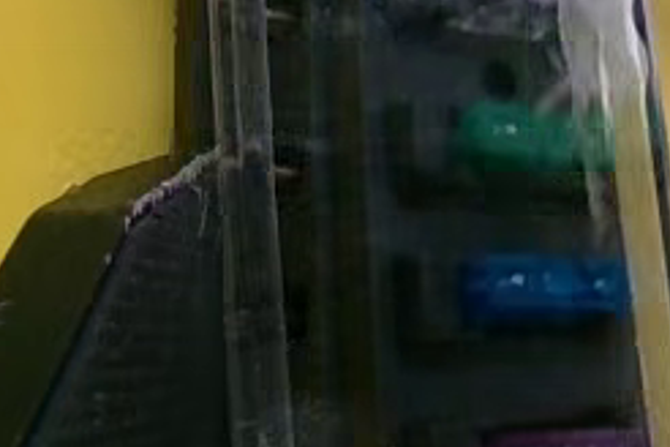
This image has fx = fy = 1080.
1. To turn away from the blue fuse near (505,287), should the wrist camera pan left or right? Format: JSON
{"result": "left"}
2. Sweeping upward from the bottom border of the picture, would the teal fuse near (499,137) be reached before the blue fuse near (505,287)? Format: JSON
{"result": "no"}
